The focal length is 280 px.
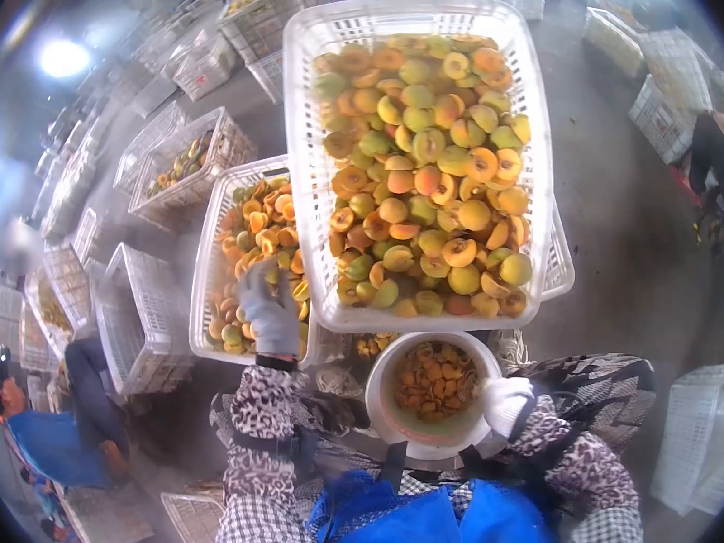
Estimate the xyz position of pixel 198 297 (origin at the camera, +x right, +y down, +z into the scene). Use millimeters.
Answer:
(-426, 65, 634)

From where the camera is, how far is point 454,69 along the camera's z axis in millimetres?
337

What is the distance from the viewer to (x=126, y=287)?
916mm

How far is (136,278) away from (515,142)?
3.799ft

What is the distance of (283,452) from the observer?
0.31m

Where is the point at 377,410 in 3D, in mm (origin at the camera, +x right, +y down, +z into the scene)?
(32, 287, 525)

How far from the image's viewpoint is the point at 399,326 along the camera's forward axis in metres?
0.44

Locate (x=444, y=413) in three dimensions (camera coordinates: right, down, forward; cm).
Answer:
(22.0, 37.6, 64.4)

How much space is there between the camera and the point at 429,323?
42.3 centimetres

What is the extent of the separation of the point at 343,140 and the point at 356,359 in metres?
0.57

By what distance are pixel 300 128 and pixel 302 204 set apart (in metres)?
0.12

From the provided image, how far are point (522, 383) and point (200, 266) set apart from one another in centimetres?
76.3

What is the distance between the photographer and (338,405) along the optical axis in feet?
1.90

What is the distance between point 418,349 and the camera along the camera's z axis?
2.301ft

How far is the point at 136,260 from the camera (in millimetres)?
830

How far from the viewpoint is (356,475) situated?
1.125ft

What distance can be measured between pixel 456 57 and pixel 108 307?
1.52 meters

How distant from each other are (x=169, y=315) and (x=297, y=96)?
88.5cm
